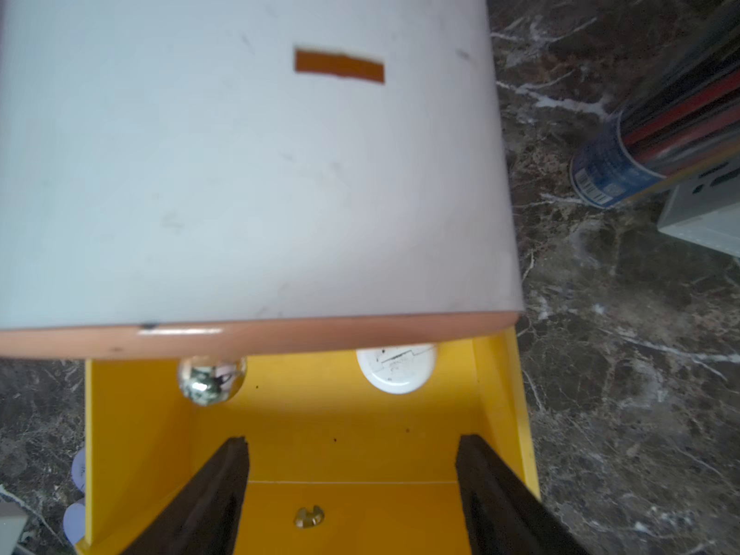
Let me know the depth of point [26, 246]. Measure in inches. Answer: 2.7 inches
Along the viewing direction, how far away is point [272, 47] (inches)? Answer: 3.1 inches
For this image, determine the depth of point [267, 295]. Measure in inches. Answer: 2.6 inches
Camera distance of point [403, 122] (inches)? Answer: 3.2 inches
